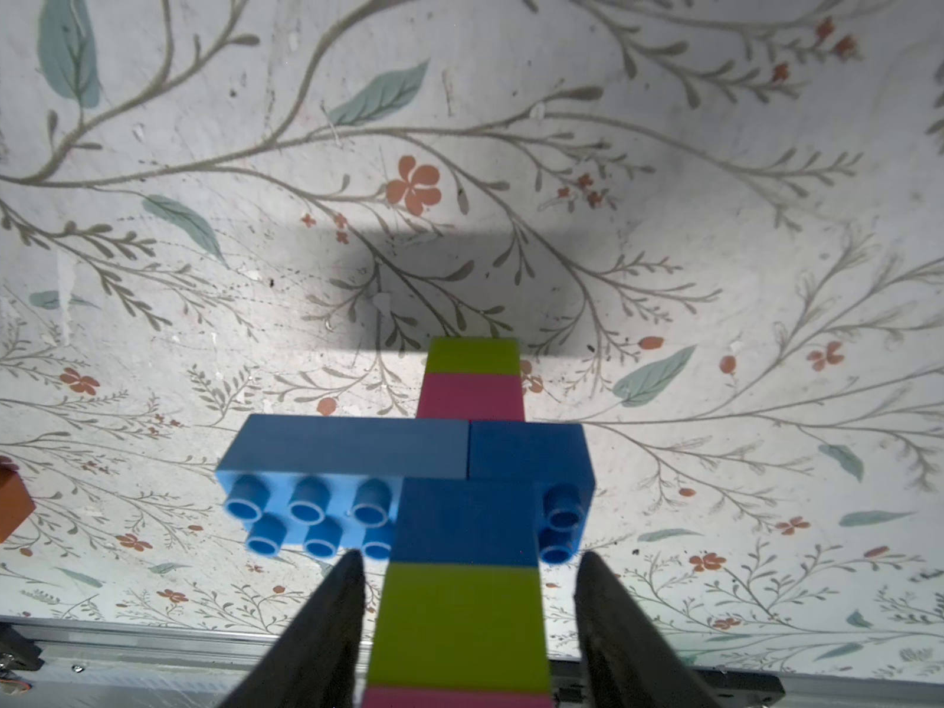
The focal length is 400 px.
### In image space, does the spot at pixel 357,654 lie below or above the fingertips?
In the picture, the spot at pixel 357,654 is below the fingertips.

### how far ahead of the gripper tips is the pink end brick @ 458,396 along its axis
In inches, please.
About 1.5 inches, forward only.

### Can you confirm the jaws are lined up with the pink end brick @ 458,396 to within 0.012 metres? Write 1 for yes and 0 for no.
0

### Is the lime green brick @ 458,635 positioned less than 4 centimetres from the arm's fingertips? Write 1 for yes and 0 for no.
1

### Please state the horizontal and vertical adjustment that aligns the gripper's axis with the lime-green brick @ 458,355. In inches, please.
Shift 0.3 inches to the left and 1.0 inches up.

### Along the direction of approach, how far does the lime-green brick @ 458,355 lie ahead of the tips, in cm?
5.8 centimetres from the fingertips.

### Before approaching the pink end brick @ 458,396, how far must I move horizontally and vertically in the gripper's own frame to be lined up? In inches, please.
The in-plane displacement from the gripper axis to the pink end brick @ 458,396 amounts to 0.2 inches to the left and 0.8 inches up.

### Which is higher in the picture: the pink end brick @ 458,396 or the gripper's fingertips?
The pink end brick @ 458,396 is higher in the picture.

